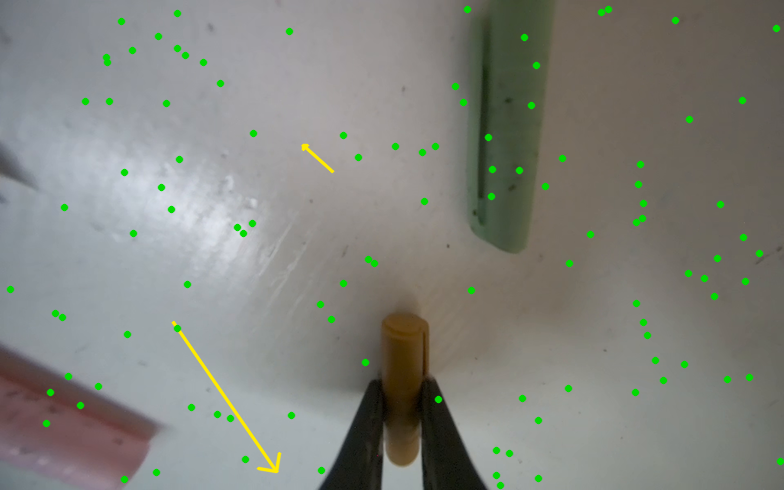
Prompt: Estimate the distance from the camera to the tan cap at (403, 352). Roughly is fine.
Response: 8 centimetres, roughly.

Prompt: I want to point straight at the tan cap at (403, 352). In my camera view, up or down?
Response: The gripper should go up.

